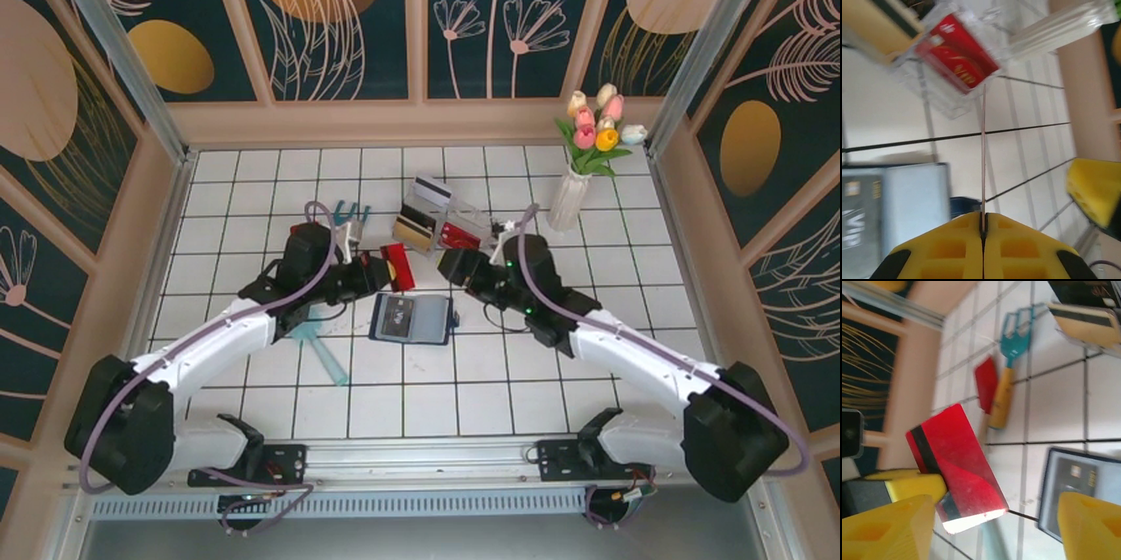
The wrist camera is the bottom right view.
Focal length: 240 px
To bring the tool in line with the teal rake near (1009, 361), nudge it right.
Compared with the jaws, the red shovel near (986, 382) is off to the left.
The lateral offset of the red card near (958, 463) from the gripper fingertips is 26 millimetres to the left.
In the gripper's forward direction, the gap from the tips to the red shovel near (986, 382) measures 358 millimetres.
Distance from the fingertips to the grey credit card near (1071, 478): 190 millimetres.
